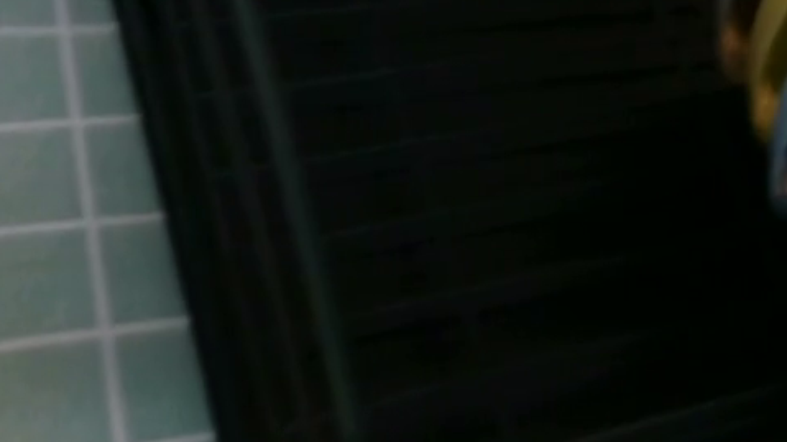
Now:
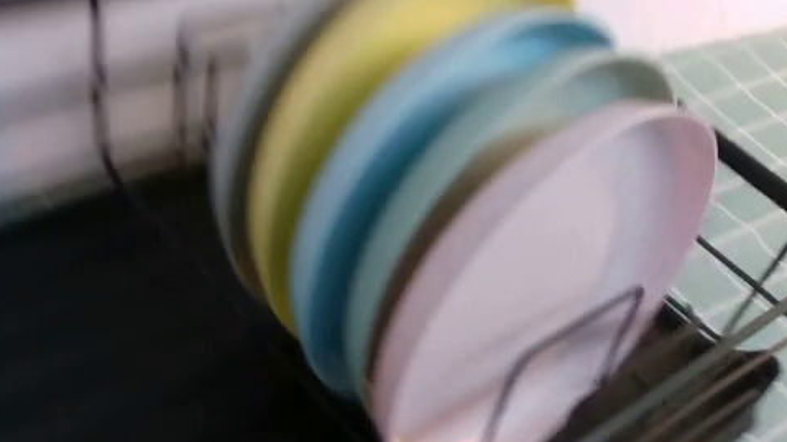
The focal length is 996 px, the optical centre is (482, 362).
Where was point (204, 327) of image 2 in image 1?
[625, 112]
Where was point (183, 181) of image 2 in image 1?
out of view
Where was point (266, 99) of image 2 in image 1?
out of view
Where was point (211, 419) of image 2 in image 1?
[612, 215]
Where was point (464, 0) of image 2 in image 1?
out of view
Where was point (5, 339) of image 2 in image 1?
[430, 63]
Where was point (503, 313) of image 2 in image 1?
out of view
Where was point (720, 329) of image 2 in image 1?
out of view
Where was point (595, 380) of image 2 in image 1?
out of view
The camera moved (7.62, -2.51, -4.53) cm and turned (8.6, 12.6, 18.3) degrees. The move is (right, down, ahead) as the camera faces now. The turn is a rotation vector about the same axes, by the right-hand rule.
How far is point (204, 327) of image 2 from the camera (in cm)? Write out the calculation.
Match in image 1: (625, 112)
Lens distortion: small
Corrected for the turn = (625, 112) rotated by (-8.6, -12.6, -18.3) degrees = (347, 268)
Parallax in x = 347 − 204 = 143 px
Pixels from centre = 347 − 482 = -135 px
Depth = (focal length × move right − pixels from centre × move ahead) / parallax = (996 × 7.62 − (-135) × (-4.53)) / 143 = (7589.52 − 611.55) / 143 = 6977.97 / 143 = 48.8 cm
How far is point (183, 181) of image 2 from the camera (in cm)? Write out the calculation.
Match in image 1: out of view, so can't triangulate
Estimated depth ≈ 57.0 cm
